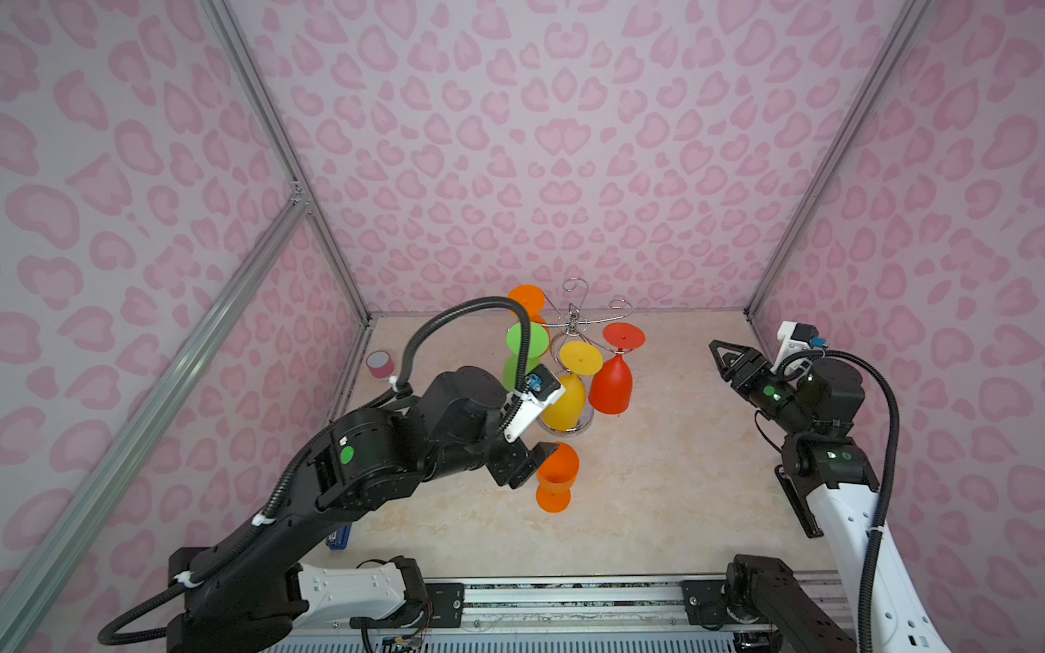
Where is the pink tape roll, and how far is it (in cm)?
(380, 365), 104.3 cm
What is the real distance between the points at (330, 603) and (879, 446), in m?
1.011
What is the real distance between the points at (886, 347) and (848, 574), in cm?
56.1
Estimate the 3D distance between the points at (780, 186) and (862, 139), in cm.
16.4
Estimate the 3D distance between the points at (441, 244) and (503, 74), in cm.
43.0
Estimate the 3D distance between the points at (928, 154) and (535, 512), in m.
0.988
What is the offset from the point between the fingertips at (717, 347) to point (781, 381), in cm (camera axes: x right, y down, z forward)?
5.3, 5.1, -10.0
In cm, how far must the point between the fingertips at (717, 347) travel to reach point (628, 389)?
17.9
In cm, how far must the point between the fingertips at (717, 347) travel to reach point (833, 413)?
22.4
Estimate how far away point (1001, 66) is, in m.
0.602
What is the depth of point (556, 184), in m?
0.965
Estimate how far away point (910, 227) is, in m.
0.753
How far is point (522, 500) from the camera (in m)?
0.873
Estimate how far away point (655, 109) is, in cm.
84.6
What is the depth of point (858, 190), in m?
0.859
